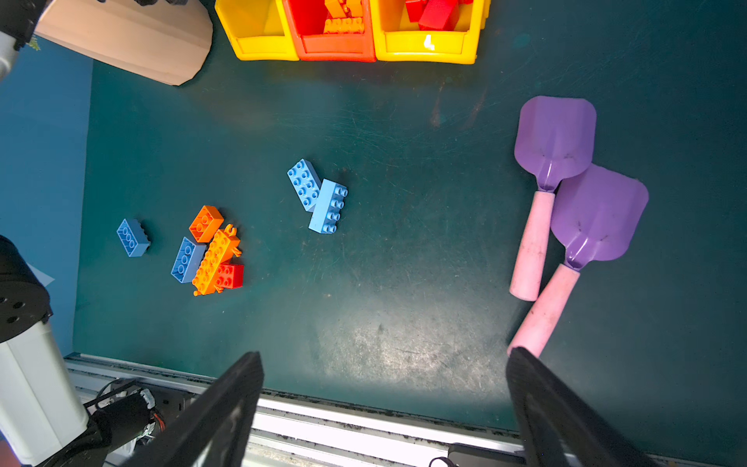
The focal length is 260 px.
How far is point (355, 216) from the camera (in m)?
0.352
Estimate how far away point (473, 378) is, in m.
0.288
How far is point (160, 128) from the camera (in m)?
0.510
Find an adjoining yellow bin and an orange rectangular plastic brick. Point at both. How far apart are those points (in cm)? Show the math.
Adjoining yellow bin: at (255, 21), depth ≈ 41.4 cm
Orange rectangular plastic brick: at (208, 221), depth ≈ 41.8 cm
Difference across the image ≈ 30.4 cm
Depth difference = 41.8 - 41.4 = 0.4 cm
Total distance = √(difference across the image² + depth difference²) = √(30.4² + 0.4²) = 30.4 cm
